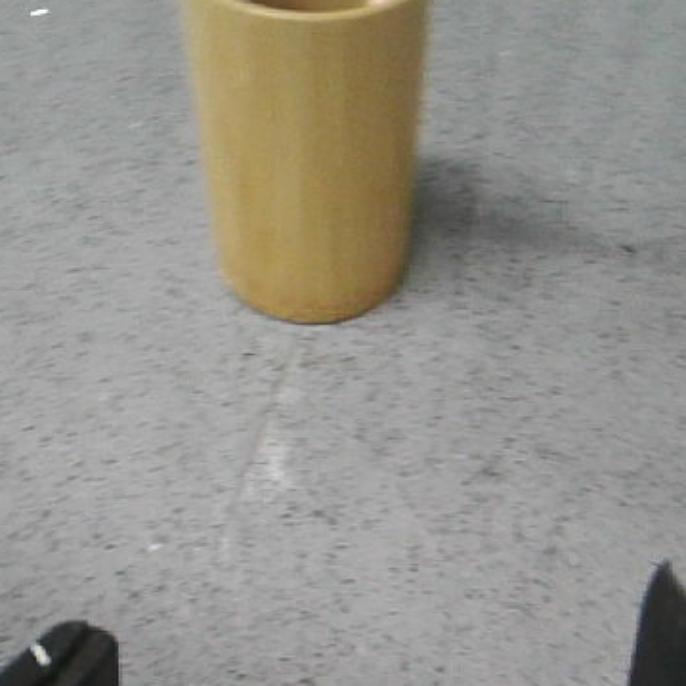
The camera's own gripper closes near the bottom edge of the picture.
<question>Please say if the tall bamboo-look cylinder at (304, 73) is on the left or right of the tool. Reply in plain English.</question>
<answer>That's left.</answer>
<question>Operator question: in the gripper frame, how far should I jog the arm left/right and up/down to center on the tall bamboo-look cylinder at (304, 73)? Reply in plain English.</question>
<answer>Move 1.8cm to the left and 7.0cm up.</answer>
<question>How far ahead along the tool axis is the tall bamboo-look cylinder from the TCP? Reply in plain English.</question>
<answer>20.3cm or so.</answer>
